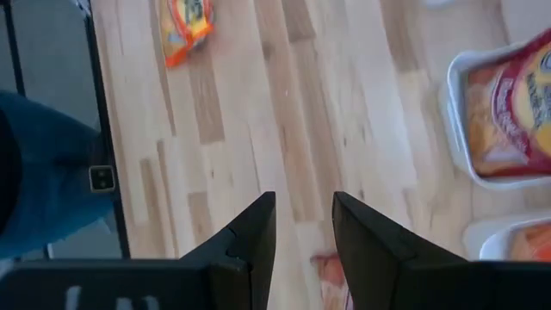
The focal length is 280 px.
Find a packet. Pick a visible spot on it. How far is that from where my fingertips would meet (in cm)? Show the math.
Where the fingertips would meet: at (306, 204), depth ~ 10.9 cm
Packet: at (508, 95), depth ~ 27.9 cm
Forward = object depth - fingertip depth = 27.9 - 10.9 = 17.0 cm
Right of the fingertips ~ 22.1 cm
Down from the fingertips ~ -8.1 cm
Straight-line distance = sqrt(forward**2 + right**2 + down**2) = sqrt(17.0**2 + 22.1**2 + (-8.1)**2) = 29.0 cm
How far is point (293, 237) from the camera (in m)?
0.417
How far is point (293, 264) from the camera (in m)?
0.417
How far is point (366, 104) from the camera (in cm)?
38.4
